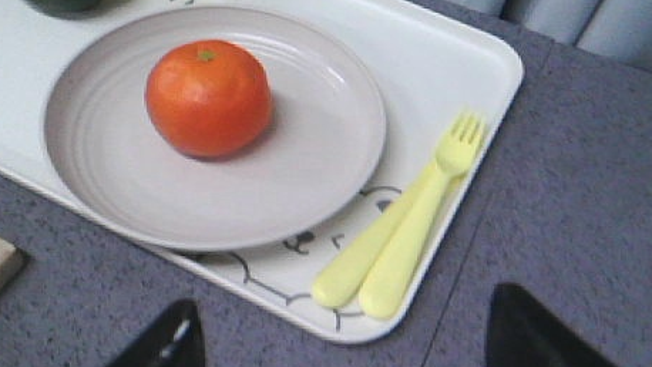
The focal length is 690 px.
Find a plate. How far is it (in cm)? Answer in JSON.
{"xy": [256, 197], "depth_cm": 40.3}
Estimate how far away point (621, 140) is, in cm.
46.4
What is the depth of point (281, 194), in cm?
40.6
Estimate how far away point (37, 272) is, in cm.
36.3
